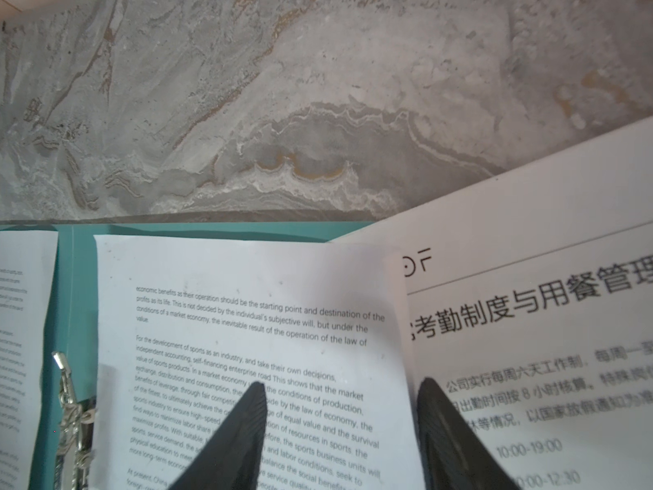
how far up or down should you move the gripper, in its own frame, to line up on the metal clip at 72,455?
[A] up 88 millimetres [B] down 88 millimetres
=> B
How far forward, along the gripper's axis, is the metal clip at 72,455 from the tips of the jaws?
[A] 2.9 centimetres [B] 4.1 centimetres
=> A
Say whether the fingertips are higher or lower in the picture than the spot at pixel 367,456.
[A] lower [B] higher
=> B
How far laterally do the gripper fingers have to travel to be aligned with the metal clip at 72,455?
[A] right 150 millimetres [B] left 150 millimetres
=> B
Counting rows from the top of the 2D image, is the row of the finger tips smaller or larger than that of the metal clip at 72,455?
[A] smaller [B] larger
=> A
